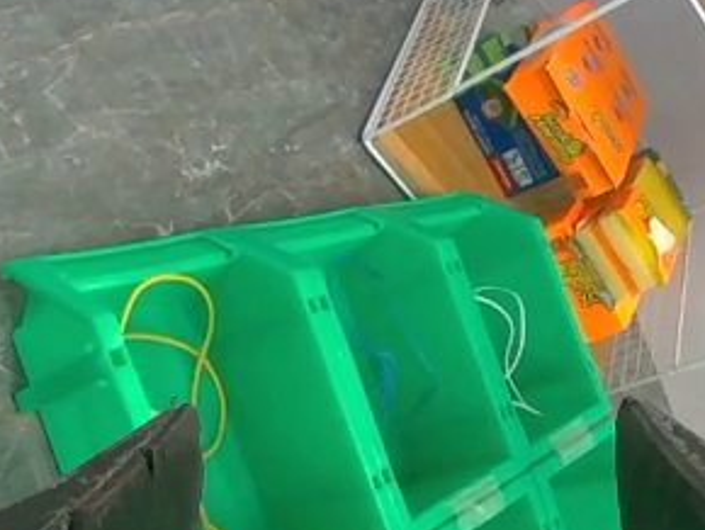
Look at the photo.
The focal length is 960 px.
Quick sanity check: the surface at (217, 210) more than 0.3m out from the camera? Yes.
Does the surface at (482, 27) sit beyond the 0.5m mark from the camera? Yes.
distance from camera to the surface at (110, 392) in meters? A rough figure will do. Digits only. 0.37
